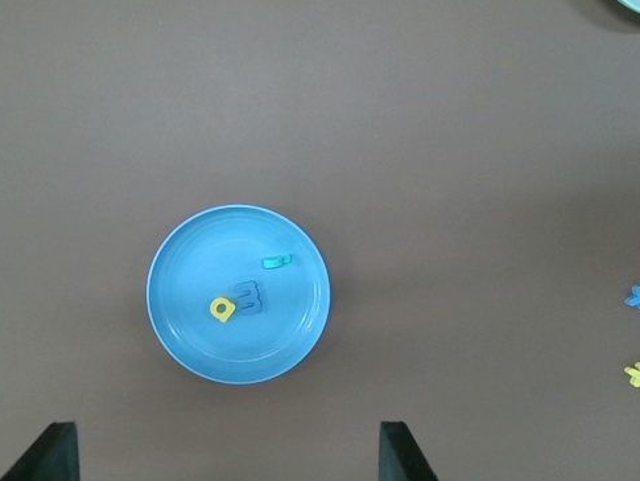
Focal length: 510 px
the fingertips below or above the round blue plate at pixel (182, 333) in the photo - below
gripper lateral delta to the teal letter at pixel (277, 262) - right by 2.6 cm
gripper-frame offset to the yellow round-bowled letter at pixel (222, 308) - left by 3.5 cm; down by 5.0 cm; forward by 40.3 cm
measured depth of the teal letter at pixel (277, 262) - 56.2 cm
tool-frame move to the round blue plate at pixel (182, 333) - left by 8.0 cm; down by 7.8 cm; forward by 40.2 cm
